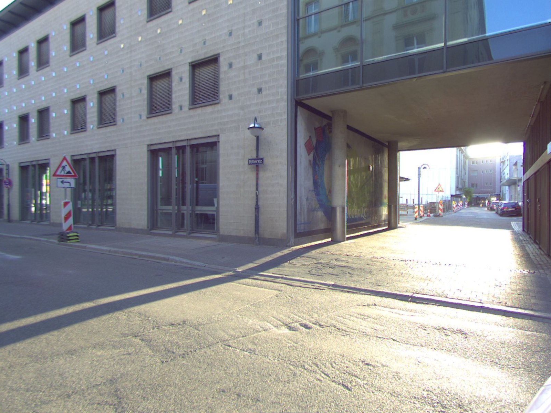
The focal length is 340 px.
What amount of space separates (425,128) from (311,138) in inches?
251

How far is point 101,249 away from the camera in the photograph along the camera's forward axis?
35.1 feet

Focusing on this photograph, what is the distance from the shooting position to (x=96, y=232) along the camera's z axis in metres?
14.4

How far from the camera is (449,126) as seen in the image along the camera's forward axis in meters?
13.8

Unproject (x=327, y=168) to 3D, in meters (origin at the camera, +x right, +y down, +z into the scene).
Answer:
(1.80, -1.28, 11.76)

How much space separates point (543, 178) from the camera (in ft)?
31.9

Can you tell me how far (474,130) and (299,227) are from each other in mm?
9941

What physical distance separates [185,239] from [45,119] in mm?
12906

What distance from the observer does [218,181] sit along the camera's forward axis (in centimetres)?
1149

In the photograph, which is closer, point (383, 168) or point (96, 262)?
point (96, 262)

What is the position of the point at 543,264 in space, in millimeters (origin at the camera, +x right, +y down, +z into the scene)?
(5633, 1180, 6932)

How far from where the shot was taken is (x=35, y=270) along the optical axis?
724 cm

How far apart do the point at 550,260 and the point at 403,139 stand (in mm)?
10384

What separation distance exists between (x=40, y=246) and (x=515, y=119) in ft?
56.2

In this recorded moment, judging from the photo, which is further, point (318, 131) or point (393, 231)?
point (393, 231)

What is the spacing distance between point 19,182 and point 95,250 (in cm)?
1371

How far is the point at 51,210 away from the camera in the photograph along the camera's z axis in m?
18.2

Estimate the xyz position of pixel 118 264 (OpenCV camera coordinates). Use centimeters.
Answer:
(-361, 129, 807)

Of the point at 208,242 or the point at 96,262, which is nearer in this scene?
the point at 96,262

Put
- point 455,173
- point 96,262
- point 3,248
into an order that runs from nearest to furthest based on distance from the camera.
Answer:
point 96,262, point 3,248, point 455,173

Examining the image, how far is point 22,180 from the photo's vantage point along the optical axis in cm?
2055

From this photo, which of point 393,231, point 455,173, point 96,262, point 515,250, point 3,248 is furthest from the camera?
point 455,173

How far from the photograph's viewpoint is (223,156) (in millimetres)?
11327
